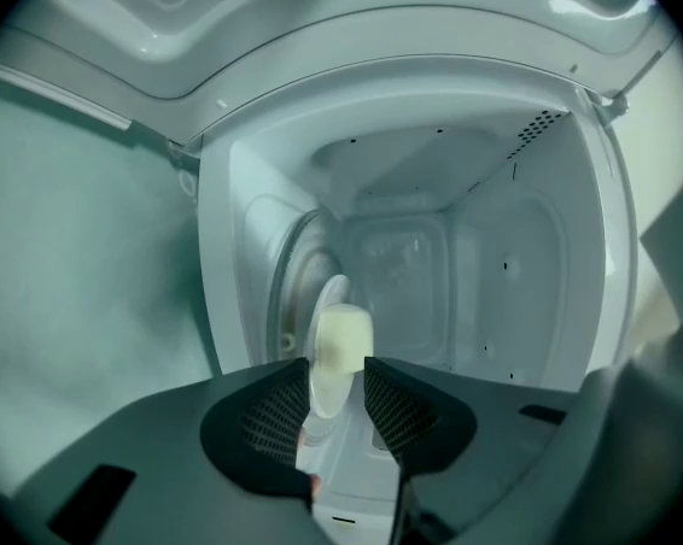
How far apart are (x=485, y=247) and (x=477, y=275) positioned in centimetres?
4.3

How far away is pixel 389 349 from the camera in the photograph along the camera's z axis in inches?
12.50

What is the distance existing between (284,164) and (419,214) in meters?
0.238

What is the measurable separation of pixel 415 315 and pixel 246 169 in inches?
12.15

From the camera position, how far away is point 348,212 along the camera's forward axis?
0.276 metres

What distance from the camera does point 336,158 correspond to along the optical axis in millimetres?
112

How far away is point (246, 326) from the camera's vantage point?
91 millimetres

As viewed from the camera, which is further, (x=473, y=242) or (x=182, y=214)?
(x=473, y=242)

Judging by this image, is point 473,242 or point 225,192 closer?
point 225,192

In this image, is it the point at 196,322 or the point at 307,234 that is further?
the point at 307,234

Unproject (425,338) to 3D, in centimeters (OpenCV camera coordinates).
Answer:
(14.9, 11.7, 29.7)

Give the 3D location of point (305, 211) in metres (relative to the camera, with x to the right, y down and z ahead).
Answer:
(-0.031, -0.053, 0.151)

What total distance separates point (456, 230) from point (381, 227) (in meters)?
0.119

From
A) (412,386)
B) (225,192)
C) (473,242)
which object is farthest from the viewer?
(473,242)

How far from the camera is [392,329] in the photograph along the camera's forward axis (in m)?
0.313

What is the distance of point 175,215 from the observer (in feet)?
0.287

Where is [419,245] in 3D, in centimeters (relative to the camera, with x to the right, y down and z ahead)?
(12.9, -4.5, 28.7)

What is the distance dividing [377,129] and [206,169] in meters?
0.096

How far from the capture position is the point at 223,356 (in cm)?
9.3

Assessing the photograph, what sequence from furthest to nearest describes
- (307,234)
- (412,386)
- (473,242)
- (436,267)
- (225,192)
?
(436,267) > (473,242) > (307,234) > (225,192) > (412,386)

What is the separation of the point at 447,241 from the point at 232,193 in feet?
0.960

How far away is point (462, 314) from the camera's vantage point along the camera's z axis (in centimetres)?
24.0

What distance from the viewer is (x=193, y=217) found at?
10.0 centimetres
